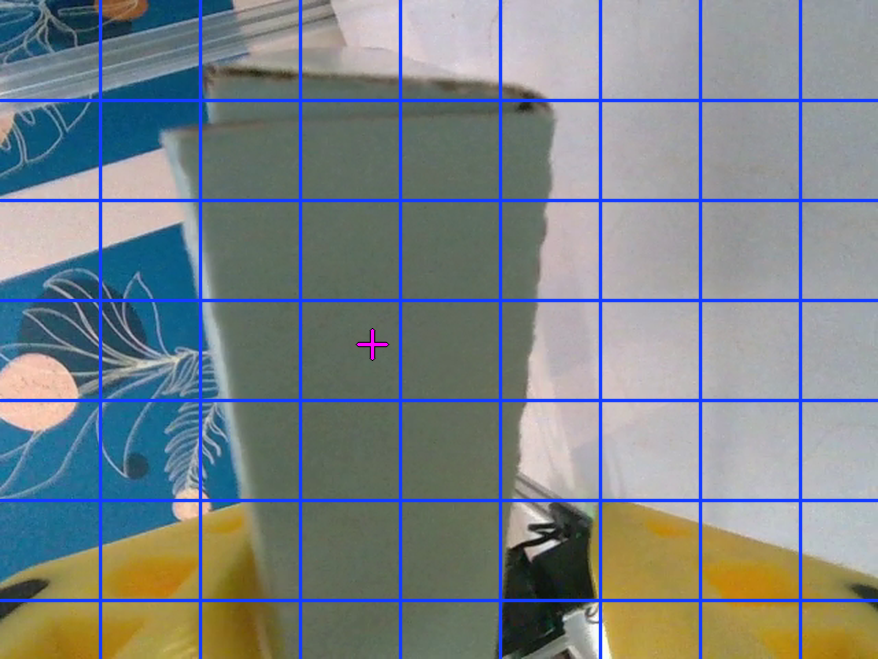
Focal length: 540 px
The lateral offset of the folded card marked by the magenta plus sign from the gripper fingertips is 0.3 in to the left.
